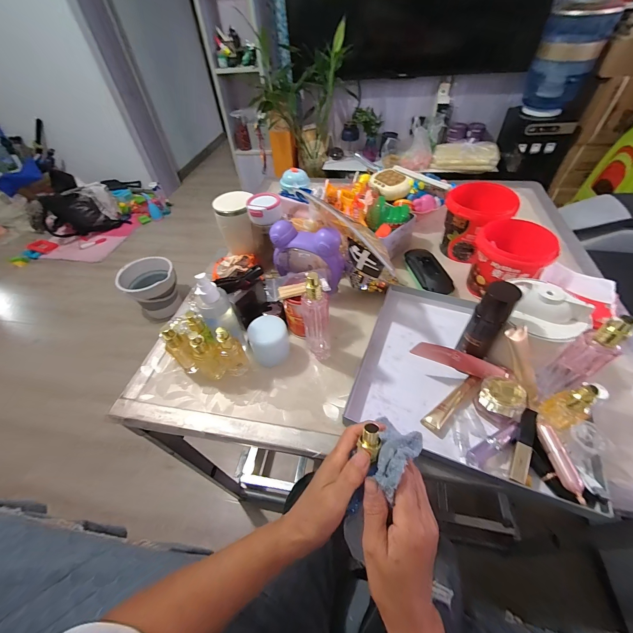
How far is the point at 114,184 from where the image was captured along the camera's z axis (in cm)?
221.5

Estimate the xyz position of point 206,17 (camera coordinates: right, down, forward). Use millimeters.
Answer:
(-511, -1388, 1344)

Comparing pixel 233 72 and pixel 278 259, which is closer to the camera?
pixel 278 259

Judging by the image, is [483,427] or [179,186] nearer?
[483,427]

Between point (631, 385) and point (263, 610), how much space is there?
636mm

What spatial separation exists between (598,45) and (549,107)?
0.813 feet

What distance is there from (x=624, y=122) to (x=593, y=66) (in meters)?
0.294

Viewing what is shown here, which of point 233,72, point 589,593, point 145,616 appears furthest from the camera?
point 233,72

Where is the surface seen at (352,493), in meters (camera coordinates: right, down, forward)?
(0.032, 0.159, 0.261)

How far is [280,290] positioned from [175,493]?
88.0 cm

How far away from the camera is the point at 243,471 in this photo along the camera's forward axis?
91.6 centimetres

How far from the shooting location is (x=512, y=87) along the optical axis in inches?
58.25

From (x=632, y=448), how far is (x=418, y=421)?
27.5 cm

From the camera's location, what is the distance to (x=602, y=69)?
48.79 inches

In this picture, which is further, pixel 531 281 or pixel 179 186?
pixel 179 186

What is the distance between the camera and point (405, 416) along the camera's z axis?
0.423 metres

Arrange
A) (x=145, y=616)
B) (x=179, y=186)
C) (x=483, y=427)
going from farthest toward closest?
(x=179, y=186), (x=483, y=427), (x=145, y=616)

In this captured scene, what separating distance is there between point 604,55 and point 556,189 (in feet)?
1.942

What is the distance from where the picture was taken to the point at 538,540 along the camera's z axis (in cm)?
74.9

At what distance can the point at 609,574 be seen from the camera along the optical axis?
0.734m

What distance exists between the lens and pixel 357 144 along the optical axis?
1.793m

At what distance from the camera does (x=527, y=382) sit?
0.399m

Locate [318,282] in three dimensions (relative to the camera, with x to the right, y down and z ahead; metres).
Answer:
(0.003, -0.046, 0.390)
